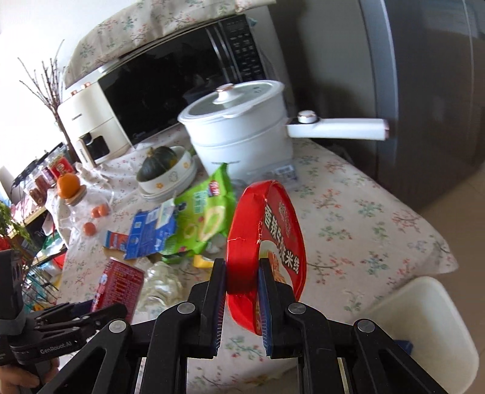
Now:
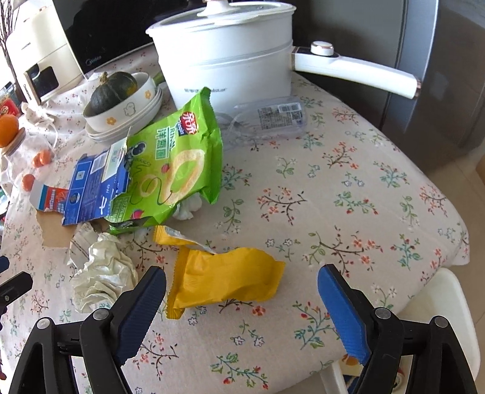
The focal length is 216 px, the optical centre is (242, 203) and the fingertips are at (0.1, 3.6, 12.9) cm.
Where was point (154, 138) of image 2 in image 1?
[193, 199]
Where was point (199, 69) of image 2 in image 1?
[219, 148]
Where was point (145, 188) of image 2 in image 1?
[188, 232]
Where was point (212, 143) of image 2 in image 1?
[229, 201]
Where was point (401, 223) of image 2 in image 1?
[373, 243]
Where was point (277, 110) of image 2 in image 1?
[275, 173]
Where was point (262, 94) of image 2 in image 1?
[266, 160]
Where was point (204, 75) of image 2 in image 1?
[222, 152]
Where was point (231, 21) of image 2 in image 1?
[233, 115]
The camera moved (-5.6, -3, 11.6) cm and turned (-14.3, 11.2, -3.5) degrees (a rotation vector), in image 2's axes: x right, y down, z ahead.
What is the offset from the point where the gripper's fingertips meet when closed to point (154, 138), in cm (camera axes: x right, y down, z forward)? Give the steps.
In image 1: (193, 199)
Lens distortion: too large to triangulate
Depth by eye ≈ 25.4 cm
Right of the camera ≈ -11.3 cm
Down from the camera ≈ -8.3 cm
From the fingertips = (right, down, depth) - fingertips = (-11.3, -8.3, 25.4) - (0.1, 3.6, 12.9) = (-11.4, -11.9, 12.5) cm
Between the fingers? no
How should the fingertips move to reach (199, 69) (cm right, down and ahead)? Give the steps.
In image 1: (219, 148)
Lens distortion: too large to triangulate
Depth by eye ≈ 26.0 cm
Right of the camera ≈ -6.1 cm
Down from the camera ≈ -19.0 cm
From the fingertips = (right, down, depth) - fingertips = (-6.1, -19.0, 26.0) - (0.1, 3.6, 12.9) = (-6.2, -22.6, 13.1) cm
Between the fingers? no
